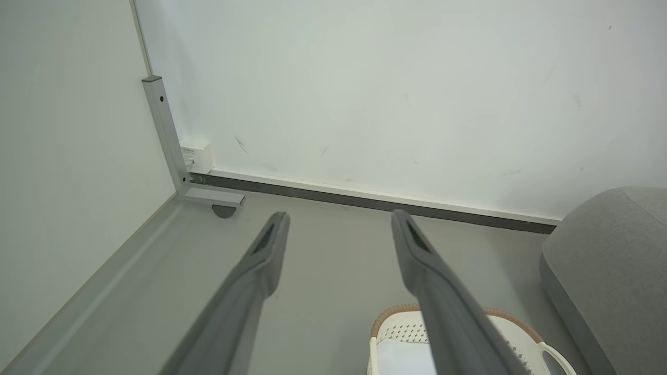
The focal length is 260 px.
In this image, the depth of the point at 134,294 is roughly 0.555 metres.
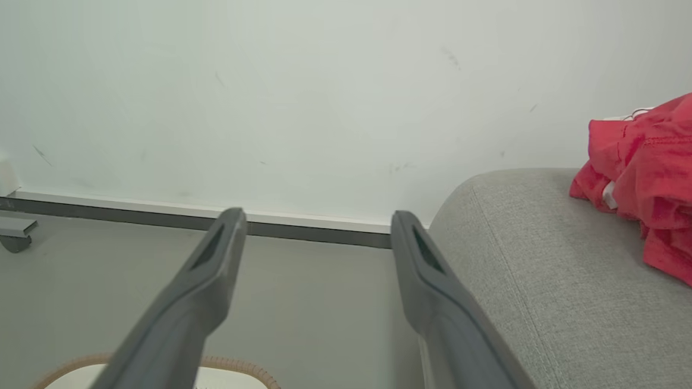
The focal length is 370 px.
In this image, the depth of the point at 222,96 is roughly 0.725 metres.
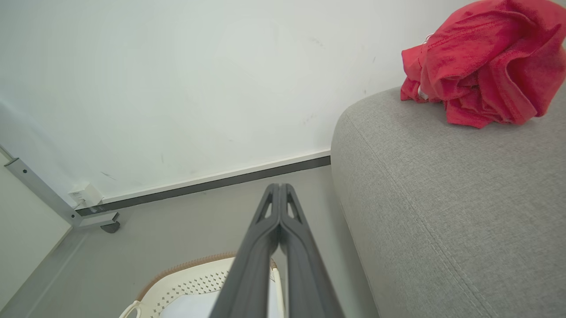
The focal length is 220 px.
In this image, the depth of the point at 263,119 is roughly 0.738 metres.
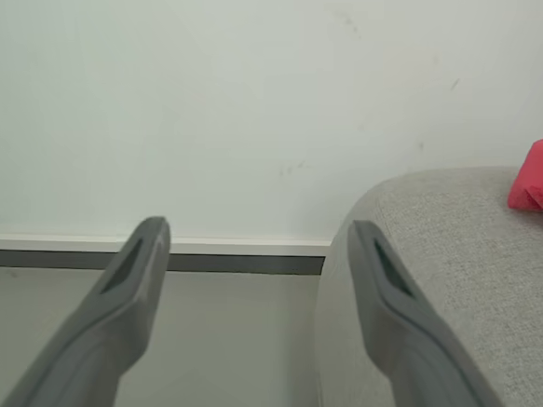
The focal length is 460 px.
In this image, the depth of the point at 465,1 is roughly 0.583 metres.
